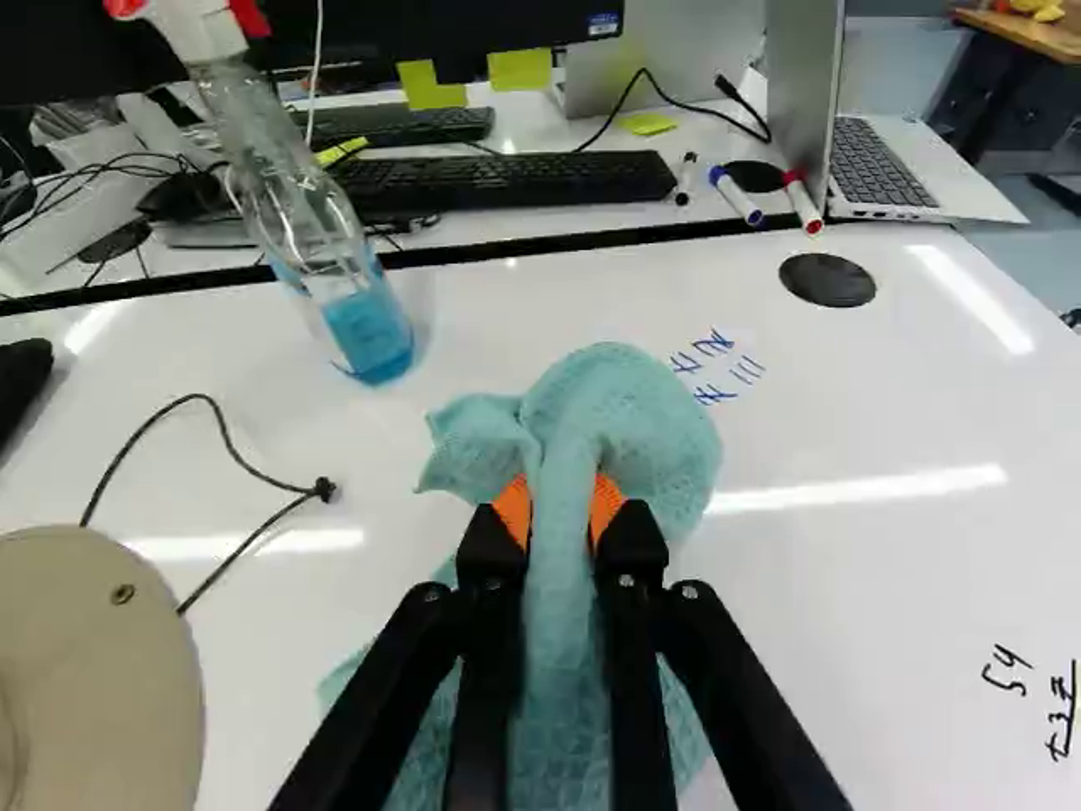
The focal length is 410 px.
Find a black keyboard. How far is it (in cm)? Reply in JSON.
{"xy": [389, 125], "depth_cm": 63.5}
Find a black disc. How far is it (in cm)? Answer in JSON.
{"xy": [823, 279], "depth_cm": 40.0}
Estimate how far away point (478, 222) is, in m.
0.489
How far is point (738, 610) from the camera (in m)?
0.229
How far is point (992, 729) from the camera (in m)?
0.190
